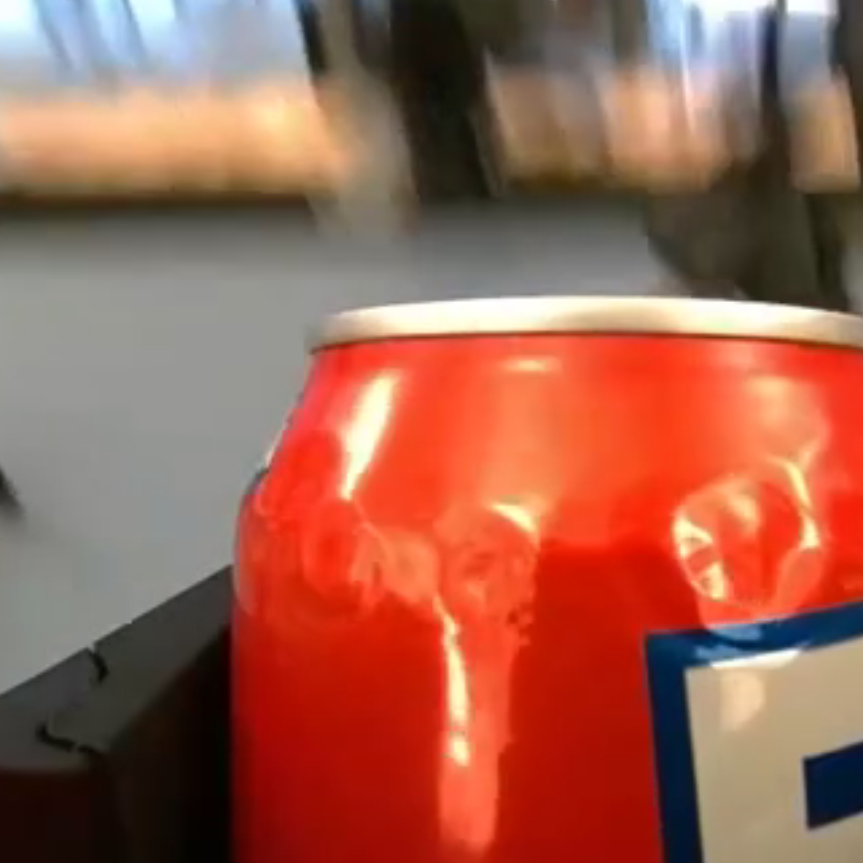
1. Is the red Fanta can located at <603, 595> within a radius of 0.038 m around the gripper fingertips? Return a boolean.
false
